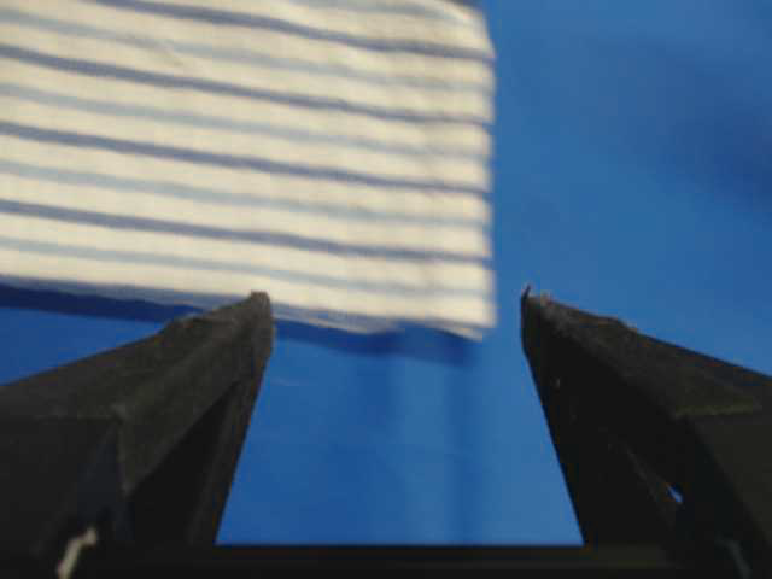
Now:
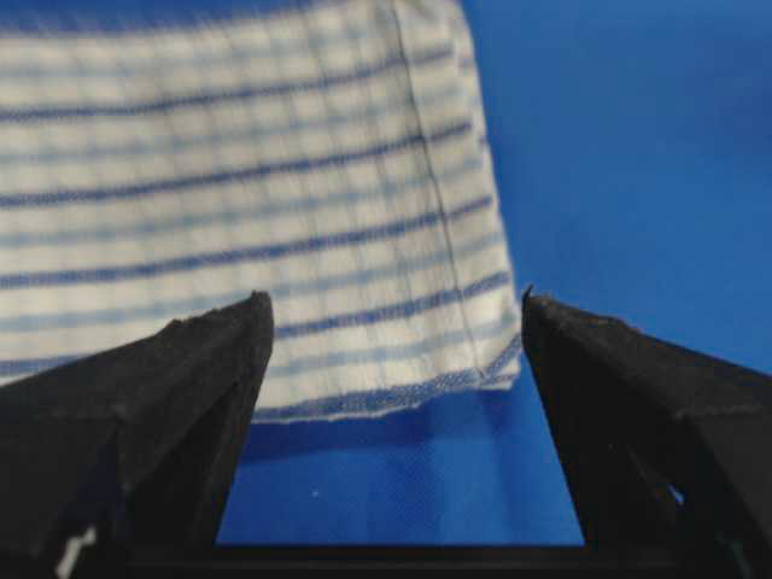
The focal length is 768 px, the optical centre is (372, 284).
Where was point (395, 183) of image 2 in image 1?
[399, 148]
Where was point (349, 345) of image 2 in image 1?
[340, 273]
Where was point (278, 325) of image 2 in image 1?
[280, 244]
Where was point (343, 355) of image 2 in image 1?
[334, 280]
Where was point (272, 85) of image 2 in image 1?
[311, 34]
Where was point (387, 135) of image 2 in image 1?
[404, 101]
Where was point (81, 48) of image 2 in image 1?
out of view
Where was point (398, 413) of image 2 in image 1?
[368, 342]
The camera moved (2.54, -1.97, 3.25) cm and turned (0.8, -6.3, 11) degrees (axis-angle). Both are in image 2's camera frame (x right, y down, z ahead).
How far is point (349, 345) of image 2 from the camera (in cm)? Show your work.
In image 1: (340, 273)
Lens distortion: small
Corrected for the turn = (340, 273) rotated by (-0.8, 6.3, -11) degrees = (424, 282)
Parallax in x = 424 - 349 = 75 px
Pixels from centre = 424 - 372 = 52 px
Depth = (focal length * move right - pixels from centre * move ahead) / parallax = (768 * 2.54 - 52 * 3.25) / 75 = (1950.72 - 169) / 75 = 1781.72 / 75 = 23.8 cm
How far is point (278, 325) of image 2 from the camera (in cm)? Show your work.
In image 1: (280, 244)
Lens distortion: small
Corrected for the turn = (280, 244) rotated by (-0.8, 6.3, -11) degrees = (360, 265)
Parallax in x = 360 - 278 = 82 px
Pixels from centre = 360 - 372 = -12 px
Depth = (focal length * move right - pixels from centre * move ahead) / parallax = (768 * 2.54 - (-12) * 3.25) / 82 = (1950.72 - (-39)) / 82 = 1989.72 / 82 = 24.3 cm
